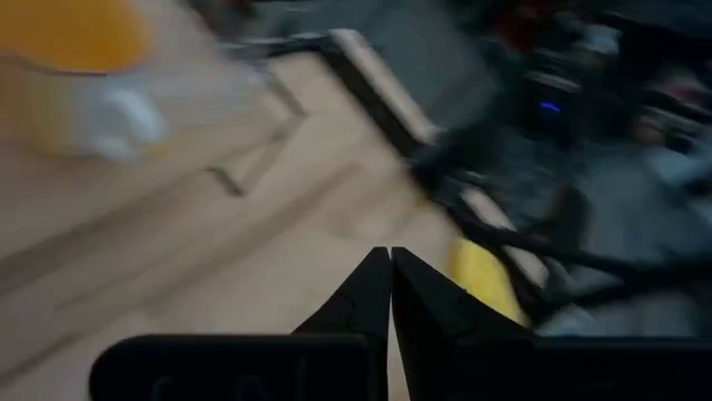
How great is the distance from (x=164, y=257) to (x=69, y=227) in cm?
17.3

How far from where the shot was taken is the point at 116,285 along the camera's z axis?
0.37m

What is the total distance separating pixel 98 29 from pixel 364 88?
2.059 ft

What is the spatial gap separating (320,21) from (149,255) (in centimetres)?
64.4

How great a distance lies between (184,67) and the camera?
1.164 feet

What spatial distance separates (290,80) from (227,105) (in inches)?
13.05

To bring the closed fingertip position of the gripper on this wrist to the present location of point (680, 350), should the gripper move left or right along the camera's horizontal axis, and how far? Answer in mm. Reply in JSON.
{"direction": "right", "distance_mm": 21}

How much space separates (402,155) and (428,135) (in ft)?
0.42

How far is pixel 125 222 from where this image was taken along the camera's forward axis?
0.40 meters

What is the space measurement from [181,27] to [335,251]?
0.35 meters

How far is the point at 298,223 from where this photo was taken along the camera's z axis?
533 mm

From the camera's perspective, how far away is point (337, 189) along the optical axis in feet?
2.01

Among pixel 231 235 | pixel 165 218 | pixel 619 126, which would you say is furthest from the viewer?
pixel 231 235

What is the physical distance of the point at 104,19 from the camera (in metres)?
0.21

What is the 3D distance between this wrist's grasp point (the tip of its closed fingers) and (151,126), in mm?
190

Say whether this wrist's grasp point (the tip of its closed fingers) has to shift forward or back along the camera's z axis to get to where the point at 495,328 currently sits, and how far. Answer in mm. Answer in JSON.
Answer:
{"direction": "back", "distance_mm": 50}

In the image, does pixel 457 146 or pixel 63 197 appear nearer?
pixel 63 197

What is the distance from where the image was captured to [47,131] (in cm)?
22.3

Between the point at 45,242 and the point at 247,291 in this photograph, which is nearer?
the point at 45,242

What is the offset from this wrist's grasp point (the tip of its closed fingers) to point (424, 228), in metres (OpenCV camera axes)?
(0.118, 0.030, 0.591)

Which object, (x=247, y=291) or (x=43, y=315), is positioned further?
(x=247, y=291)

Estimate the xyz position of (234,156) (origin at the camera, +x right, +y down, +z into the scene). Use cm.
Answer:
(-11.8, -4.5, 34.2)

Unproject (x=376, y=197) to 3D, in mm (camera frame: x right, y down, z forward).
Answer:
(33, -11, 662)

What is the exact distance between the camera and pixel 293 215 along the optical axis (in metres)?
0.53

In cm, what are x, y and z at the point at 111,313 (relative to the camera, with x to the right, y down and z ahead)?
(-24.5, 10.9, 35.4)

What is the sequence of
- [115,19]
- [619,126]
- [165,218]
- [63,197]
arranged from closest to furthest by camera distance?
[115,19] → [63,197] → [619,126] → [165,218]

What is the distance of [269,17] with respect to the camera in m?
0.71
